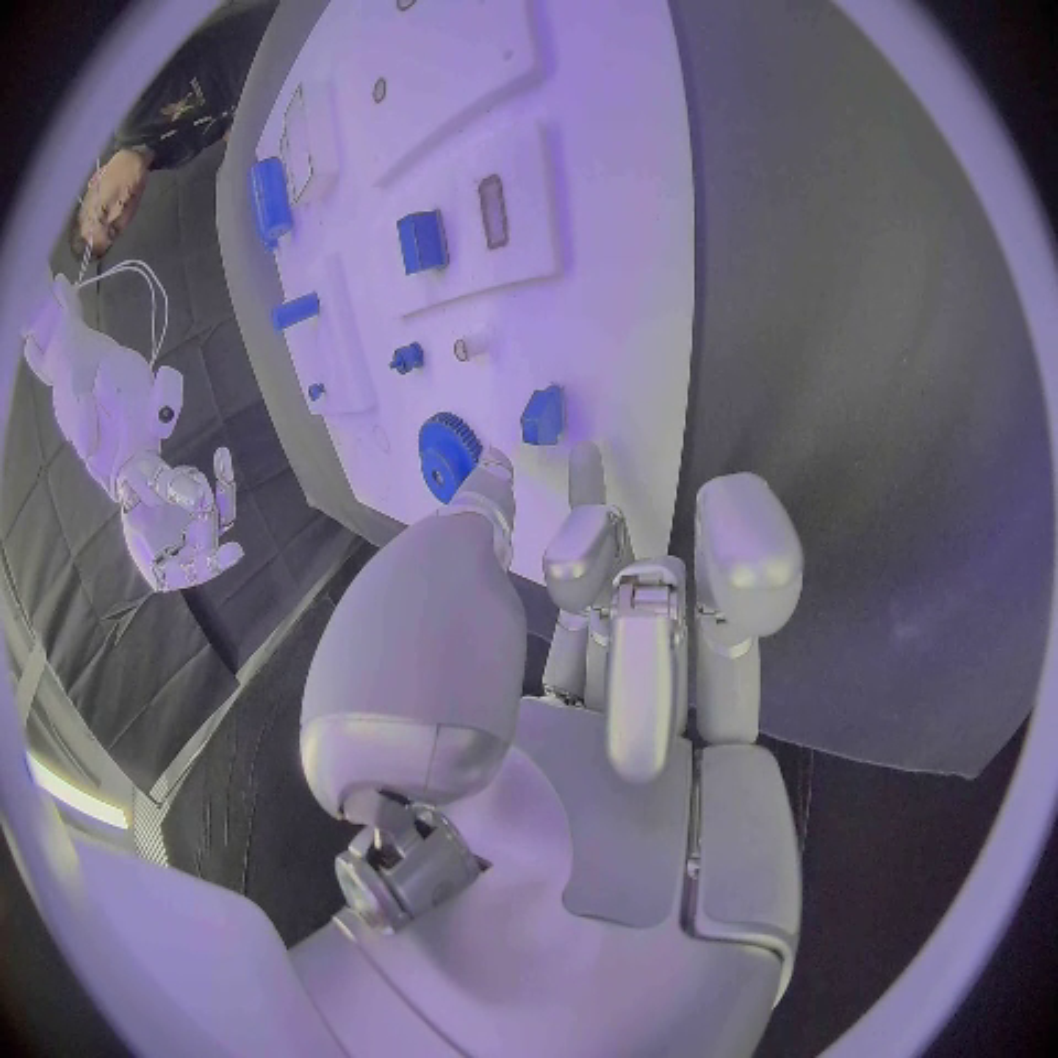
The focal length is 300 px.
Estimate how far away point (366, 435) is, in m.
0.26
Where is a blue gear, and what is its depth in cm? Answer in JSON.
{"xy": [450, 450], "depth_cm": 18.0}
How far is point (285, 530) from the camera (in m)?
1.00
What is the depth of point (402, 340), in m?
0.17
